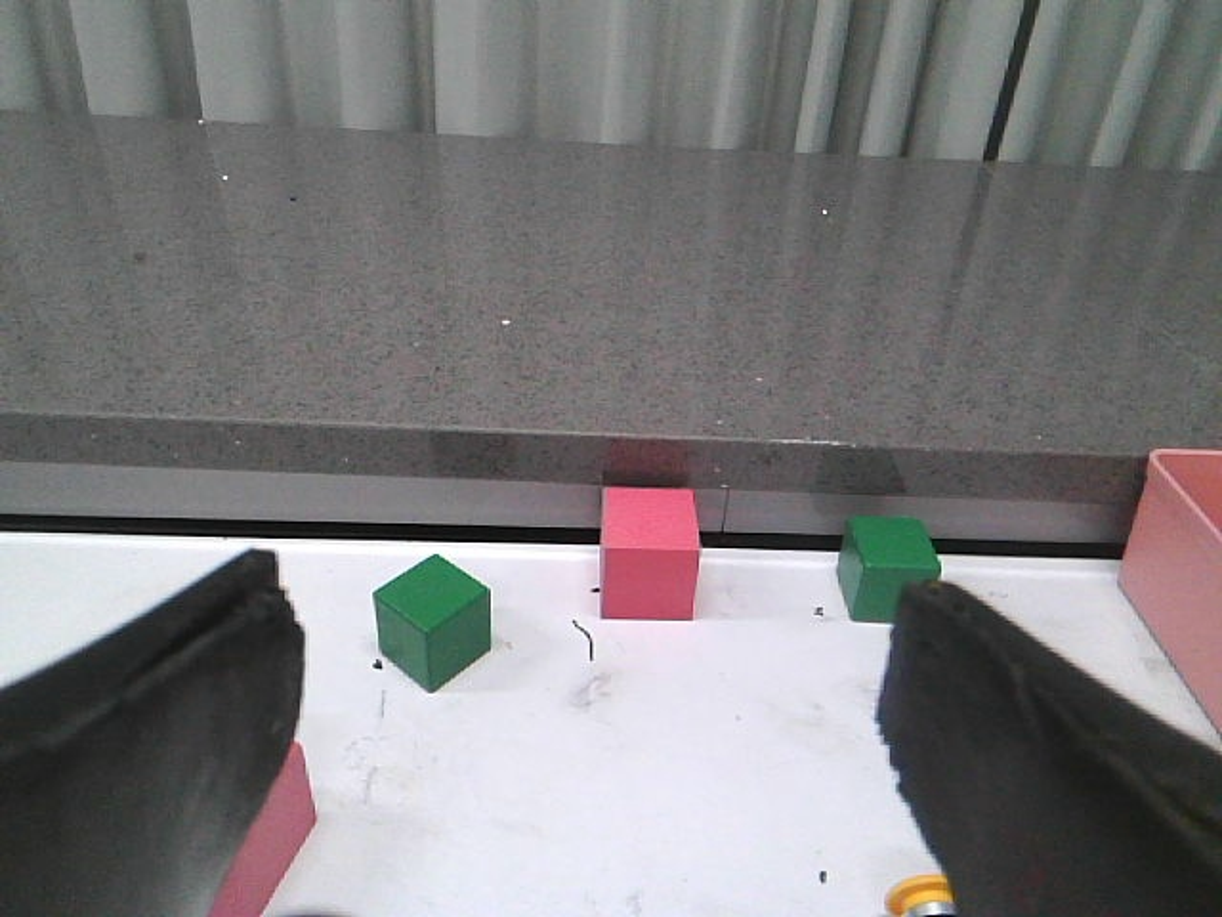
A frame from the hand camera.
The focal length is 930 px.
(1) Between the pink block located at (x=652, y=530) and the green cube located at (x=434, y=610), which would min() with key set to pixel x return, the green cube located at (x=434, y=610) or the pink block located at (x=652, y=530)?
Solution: the green cube
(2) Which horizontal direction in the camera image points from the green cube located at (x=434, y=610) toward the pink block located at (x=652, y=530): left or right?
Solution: right
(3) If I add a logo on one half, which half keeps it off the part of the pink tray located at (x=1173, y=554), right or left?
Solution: left
